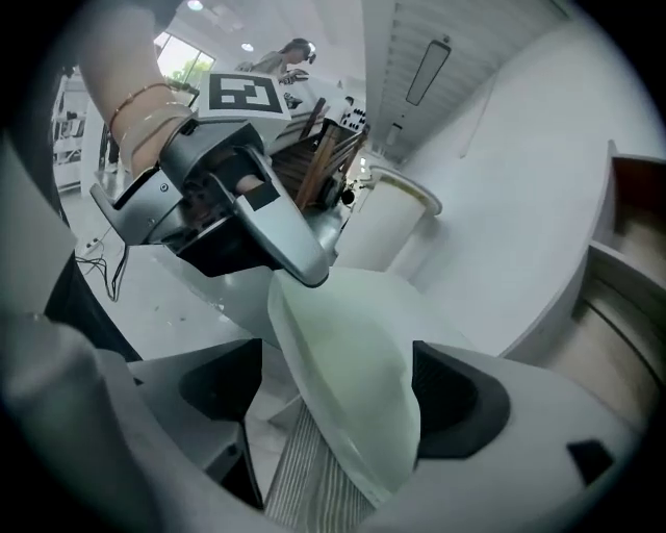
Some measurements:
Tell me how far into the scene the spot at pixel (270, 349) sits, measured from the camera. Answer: Around 54.2 centimeters.
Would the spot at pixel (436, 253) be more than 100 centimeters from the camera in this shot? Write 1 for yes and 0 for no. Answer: 0
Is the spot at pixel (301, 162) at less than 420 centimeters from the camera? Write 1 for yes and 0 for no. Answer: 1
